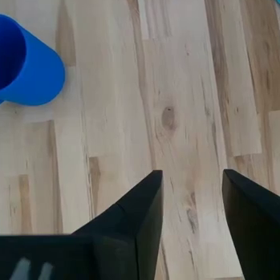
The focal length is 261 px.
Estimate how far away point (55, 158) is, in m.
0.348
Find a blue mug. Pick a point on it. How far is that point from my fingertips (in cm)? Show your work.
Where the fingertips would meet: at (195, 180), depth ≈ 10.9 cm
Blue mug: at (10, 58), depth ≈ 33.4 cm
Forward = object depth − fingertip depth = 33.4 − 10.9 = 22.5 cm
Right of the fingertips ≈ -21.9 cm
Down from the fingertips ≈ -11.8 cm
Total distance = √(forward² + right² + down²) = √(22.5² + (-21.9)² + (-11.8)²) = 33.5 cm
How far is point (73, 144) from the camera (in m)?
0.347
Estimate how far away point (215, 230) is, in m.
0.320
